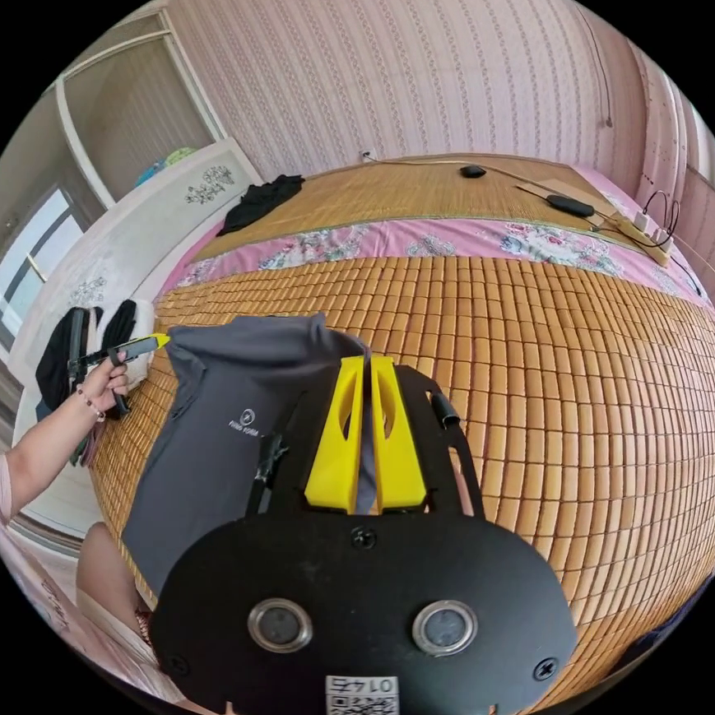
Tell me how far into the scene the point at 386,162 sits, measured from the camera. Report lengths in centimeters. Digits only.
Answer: 103.9
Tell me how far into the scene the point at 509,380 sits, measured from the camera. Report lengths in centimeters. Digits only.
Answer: 26.3
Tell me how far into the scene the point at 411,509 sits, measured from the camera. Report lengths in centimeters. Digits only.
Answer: 5.6
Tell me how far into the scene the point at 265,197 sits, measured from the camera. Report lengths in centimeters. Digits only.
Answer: 109.4
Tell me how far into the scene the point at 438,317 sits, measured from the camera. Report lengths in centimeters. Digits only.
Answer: 35.0
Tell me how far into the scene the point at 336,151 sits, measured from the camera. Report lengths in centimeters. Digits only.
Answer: 116.0
